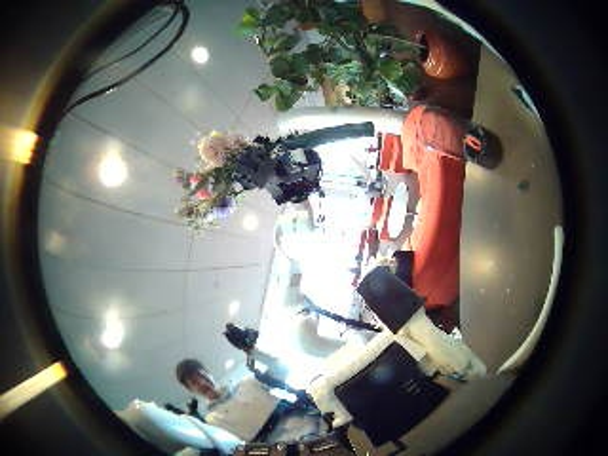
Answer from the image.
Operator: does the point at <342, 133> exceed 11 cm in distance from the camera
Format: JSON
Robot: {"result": true}
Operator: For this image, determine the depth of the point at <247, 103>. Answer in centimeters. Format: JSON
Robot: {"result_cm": 179.0}
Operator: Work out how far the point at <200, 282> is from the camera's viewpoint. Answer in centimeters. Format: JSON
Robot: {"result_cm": 160.0}
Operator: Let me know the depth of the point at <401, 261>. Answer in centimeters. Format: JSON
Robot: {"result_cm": 93.3}
